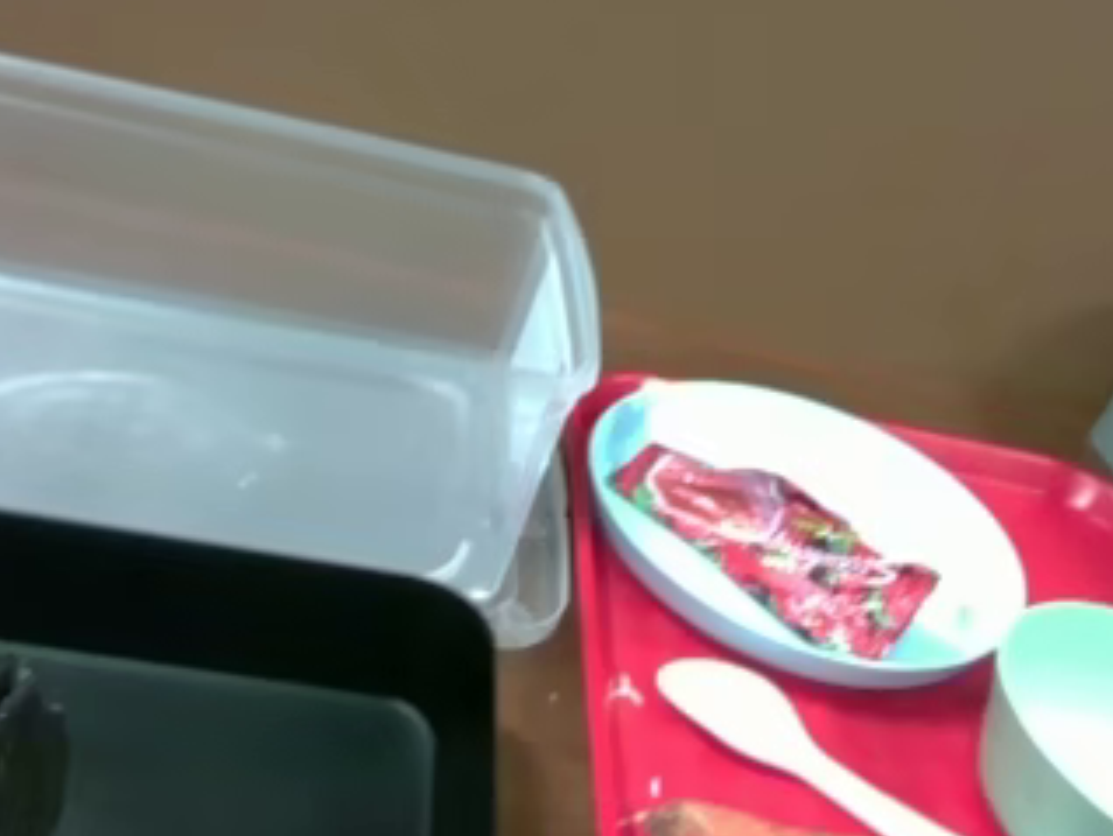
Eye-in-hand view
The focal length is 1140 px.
### Determine the physical width of the red wrapper. No need to be exact.
4 centimeters

### What's your best estimate of how long the red wrapper is? No need to be exact.
13 centimeters

### distance camera the plate at (729, 424)
No need to be exact.
52 centimeters

### Where along the depth axis is the red wrapper, counting from the camera? No need to be exact.
44 centimeters

